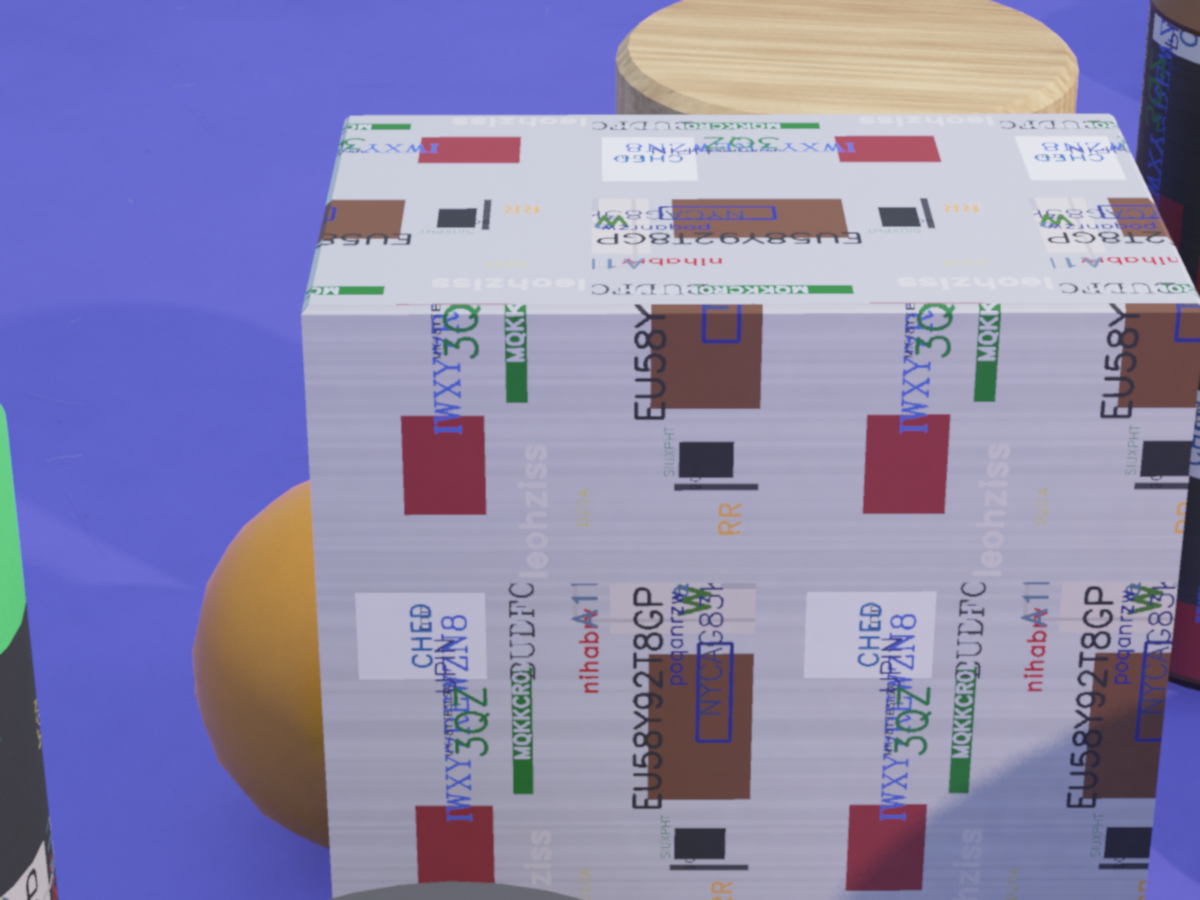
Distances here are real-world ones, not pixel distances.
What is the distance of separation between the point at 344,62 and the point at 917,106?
452mm

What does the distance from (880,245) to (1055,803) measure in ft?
0.235

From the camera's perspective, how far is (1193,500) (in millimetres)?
522

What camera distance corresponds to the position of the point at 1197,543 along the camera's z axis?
0.525 meters

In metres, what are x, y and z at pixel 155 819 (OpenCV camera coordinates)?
(-0.079, 0.066, 0.505)

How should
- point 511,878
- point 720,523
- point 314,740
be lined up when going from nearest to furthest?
point 720,523 < point 511,878 < point 314,740

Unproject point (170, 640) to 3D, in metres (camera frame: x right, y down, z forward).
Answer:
(-0.085, 0.038, 0.560)

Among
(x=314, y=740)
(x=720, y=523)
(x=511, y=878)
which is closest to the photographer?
(x=720, y=523)

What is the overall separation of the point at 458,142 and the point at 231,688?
139 millimetres

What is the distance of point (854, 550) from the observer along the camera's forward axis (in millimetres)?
328

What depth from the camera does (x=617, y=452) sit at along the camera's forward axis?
0.323m

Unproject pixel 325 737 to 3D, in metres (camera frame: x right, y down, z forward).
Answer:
(-0.033, 0.034, 0.340)

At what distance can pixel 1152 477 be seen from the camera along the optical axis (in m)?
0.324

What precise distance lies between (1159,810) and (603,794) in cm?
19.2

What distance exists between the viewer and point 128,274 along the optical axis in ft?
2.373

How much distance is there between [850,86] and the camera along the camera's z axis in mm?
448

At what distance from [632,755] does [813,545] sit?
1.40 inches

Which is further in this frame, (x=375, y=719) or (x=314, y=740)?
(x=314, y=740)

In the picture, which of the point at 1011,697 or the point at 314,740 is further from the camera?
the point at 314,740

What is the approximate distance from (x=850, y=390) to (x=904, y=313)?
11 millimetres

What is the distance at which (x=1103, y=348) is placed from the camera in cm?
31.7

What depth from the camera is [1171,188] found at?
1.652ft
